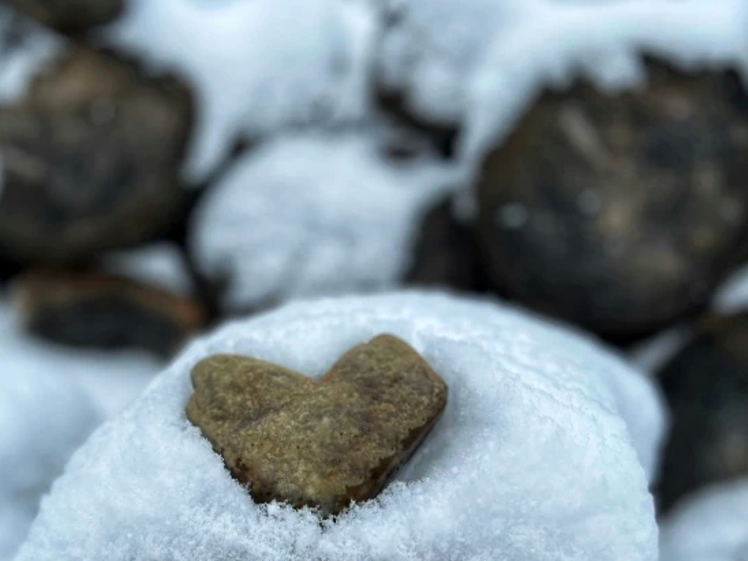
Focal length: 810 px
width of the split firewood @ (88, 161): 13.3 cm
